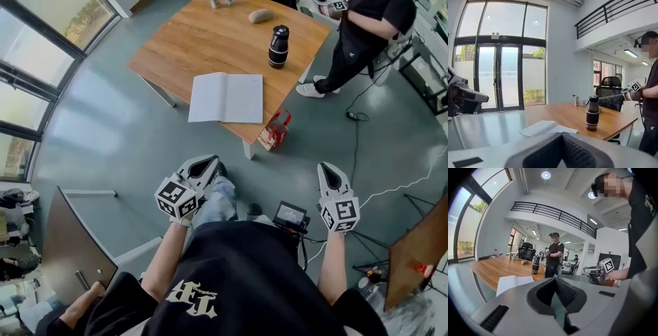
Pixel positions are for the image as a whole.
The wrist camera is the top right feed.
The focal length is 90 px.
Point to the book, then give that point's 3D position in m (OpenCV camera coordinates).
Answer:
(545,128), at (-0.057, 0.326, 0.624)

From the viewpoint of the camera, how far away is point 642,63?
12.013 ft

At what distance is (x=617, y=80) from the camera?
1.313 m

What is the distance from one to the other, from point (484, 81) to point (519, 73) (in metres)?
1.304

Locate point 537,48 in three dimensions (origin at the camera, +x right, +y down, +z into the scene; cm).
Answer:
(-64.5, -143.8, 358.1)

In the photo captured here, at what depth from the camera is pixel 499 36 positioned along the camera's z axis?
2.966m

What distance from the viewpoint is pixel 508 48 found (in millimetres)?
3160

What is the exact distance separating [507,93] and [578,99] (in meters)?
2.858

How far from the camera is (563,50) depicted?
11.838 feet

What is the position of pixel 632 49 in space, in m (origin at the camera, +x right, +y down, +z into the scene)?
(3.169, -1.480, 2.784)

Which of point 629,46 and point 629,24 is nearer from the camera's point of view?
point 629,24

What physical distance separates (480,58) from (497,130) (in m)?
2.575

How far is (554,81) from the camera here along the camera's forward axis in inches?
139.18

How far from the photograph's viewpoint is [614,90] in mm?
1344

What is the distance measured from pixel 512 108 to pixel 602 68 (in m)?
5.063

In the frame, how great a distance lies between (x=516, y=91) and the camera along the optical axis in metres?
3.344

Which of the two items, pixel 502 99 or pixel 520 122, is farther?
pixel 502 99

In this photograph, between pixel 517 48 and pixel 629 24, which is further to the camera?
pixel 517 48
